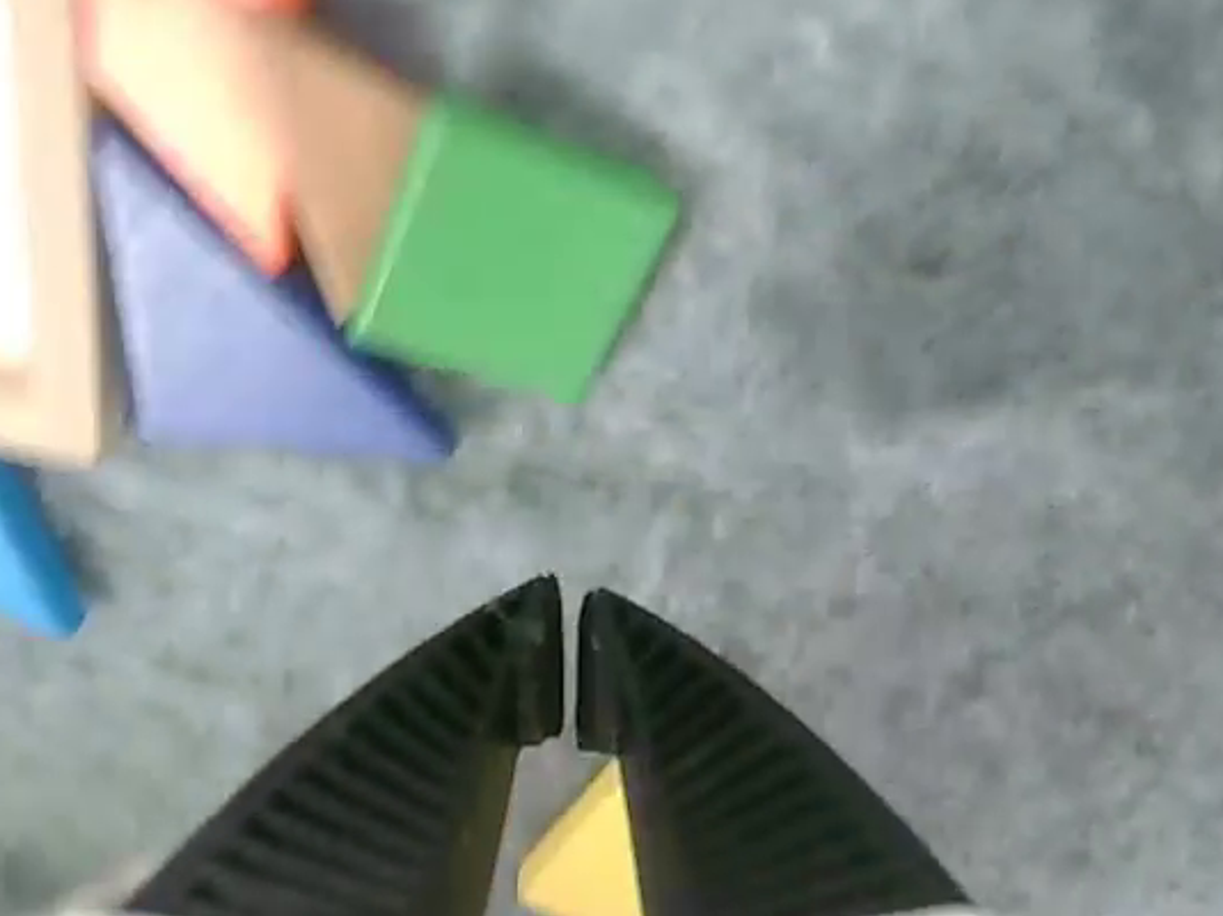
With fake shallow focus locked on the nearest part of the scene, which of the yellow triangle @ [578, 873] or the green square would look softer?
(A) the green square
(B) the yellow triangle
Answer: B
A robot reported the yellow triangle as the less distant object compared with the green square. Was that report accurate?
(A) no
(B) yes
Answer: A
